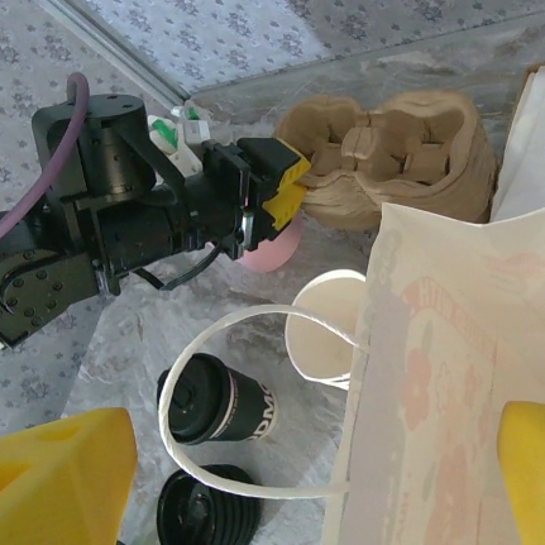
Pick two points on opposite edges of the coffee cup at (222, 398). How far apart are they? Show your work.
Real size ≈ 7.8 cm
Edge pixels: (222, 362), (222, 440)
Apparent size = 440 − 362 = 78 px
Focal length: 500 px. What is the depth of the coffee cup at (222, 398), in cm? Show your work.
Depth = focal length × real size ÷ apparent size = 500 × 7.8 ÷ 78 = 50.0 cm
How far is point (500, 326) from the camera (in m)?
0.43
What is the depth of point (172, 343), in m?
0.70
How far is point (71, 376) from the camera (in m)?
0.84
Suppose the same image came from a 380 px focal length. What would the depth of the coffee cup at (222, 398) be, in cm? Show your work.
Depth = focal length × real size ÷ apparent size = 380 × 7.8 ÷ 78 = 38.0 cm
